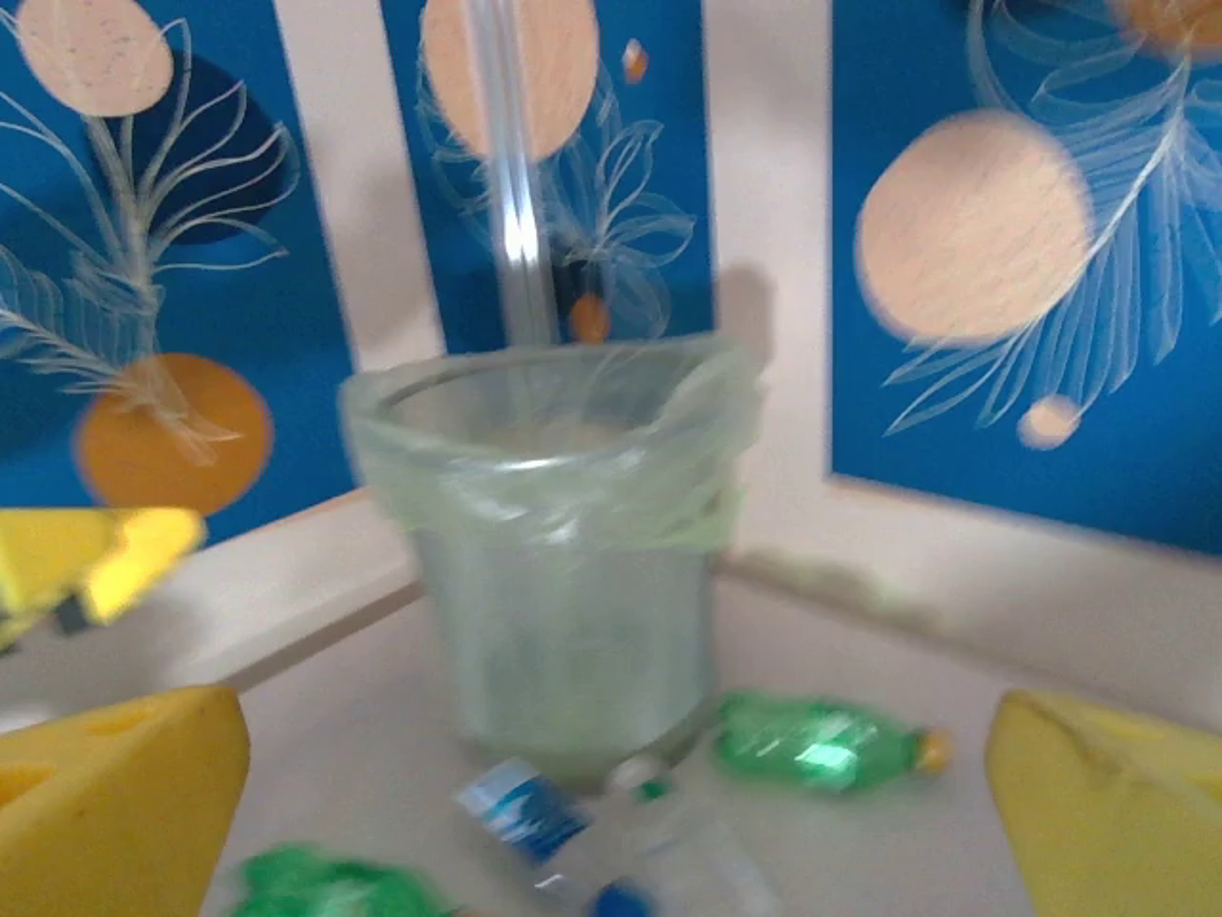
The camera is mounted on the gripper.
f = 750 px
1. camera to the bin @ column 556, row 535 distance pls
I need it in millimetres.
about 440 mm
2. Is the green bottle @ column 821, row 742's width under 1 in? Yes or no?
no
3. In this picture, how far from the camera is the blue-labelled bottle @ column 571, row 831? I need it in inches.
about 18.0 in
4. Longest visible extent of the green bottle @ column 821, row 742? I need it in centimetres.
about 15.4 cm
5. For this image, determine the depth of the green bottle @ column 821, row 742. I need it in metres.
about 0.516 m
